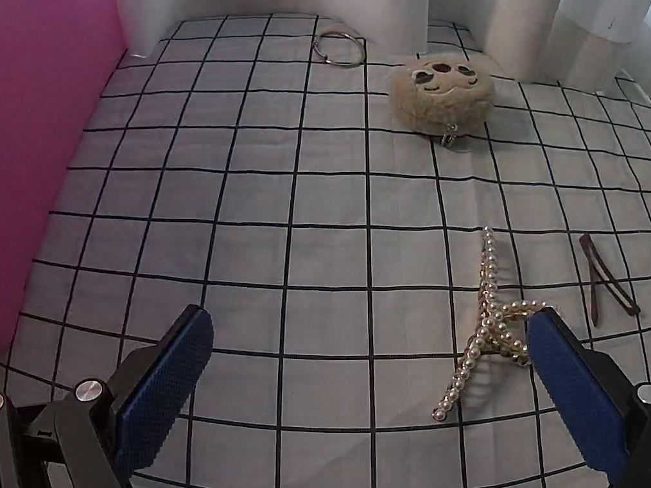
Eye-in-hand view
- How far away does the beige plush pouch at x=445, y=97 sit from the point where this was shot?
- In this image, the depth of the beige plush pouch at x=445, y=97 is roughly 25.4 centimeters.
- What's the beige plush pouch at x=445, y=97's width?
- The beige plush pouch at x=445, y=97 is approximately 7.3 centimeters in width.
